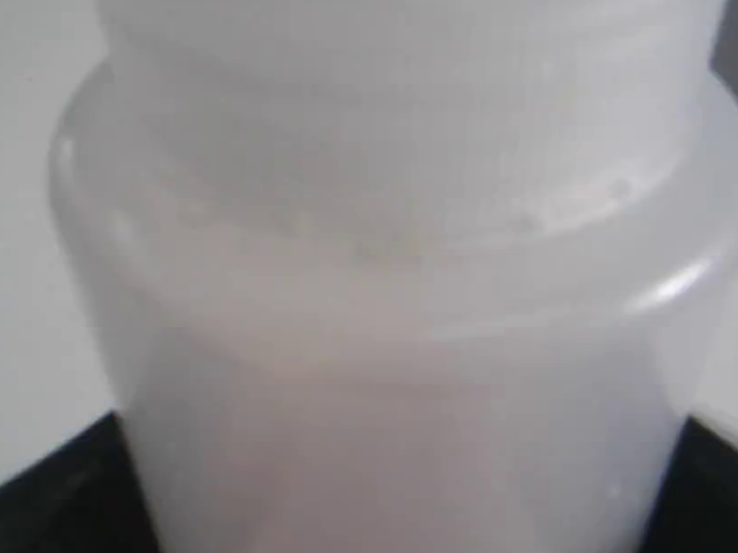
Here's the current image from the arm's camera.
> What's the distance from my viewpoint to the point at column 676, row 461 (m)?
The point at column 676, row 461 sits about 0.094m away.
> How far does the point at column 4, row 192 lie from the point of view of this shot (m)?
0.327m, roughly.
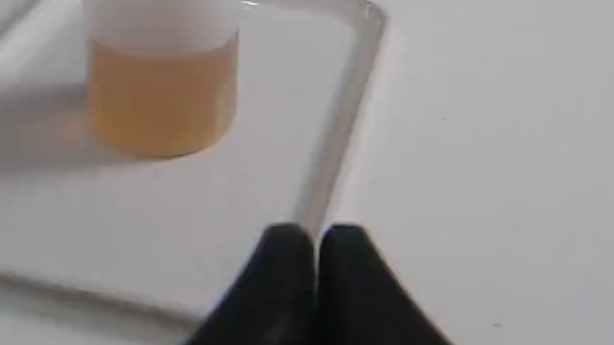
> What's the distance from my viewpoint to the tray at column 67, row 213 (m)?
The tray at column 67, row 213 sits about 0.375m away.
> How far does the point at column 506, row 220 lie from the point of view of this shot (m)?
0.404m, roughly.
